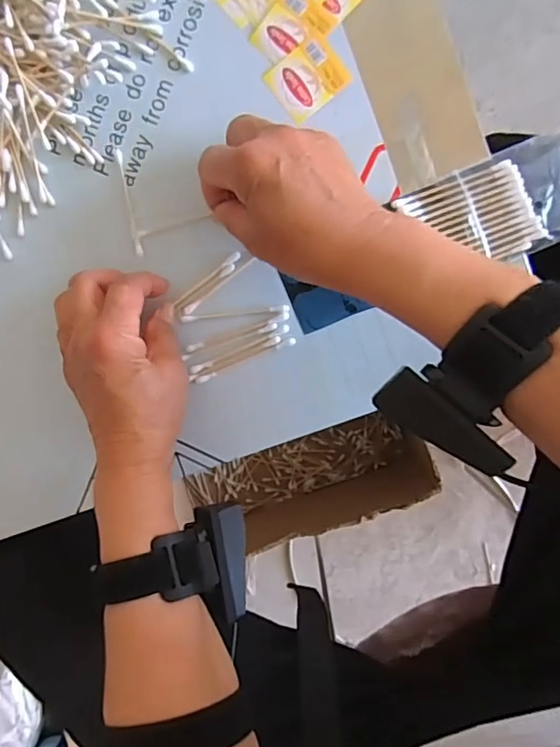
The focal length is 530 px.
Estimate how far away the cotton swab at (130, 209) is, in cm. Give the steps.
Edge pixels: (119, 148), (139, 256)
Physical size ≈ 7.4 cm
Size in pixels = √((139 − 119)² + (256 − 148)²) = 110 px
Depth = focal length × physical size ÷ size in pixels = 530 × 7.4 ÷ 110 = 35.7 cm
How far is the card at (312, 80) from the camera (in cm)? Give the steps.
Edge pixels: (278, 101), (338, 55)
Physical size ≈ 4.8 cm
Size in pixels = √((338 − 278)² + (101 − 55)²) = 76 px
Depth = focal length × physical size ÷ size in pixels = 530 × 4.8 ÷ 76 = 33.5 cm
